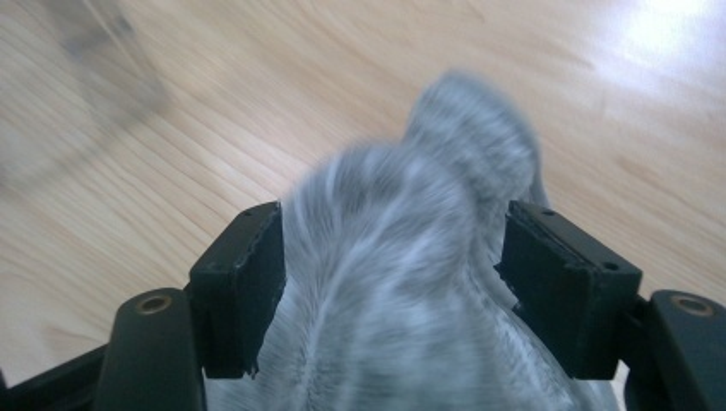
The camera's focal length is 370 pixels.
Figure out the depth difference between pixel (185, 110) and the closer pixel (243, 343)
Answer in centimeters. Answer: 14.6 centimetres
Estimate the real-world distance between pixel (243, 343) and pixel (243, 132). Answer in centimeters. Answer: 16.0 centimetres
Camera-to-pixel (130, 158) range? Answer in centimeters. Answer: 20.3 centimetres
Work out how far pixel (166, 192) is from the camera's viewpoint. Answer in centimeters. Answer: 19.4 centimetres
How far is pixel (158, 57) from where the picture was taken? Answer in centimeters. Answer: 23.3 centimetres
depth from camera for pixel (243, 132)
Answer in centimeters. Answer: 20.8 centimetres
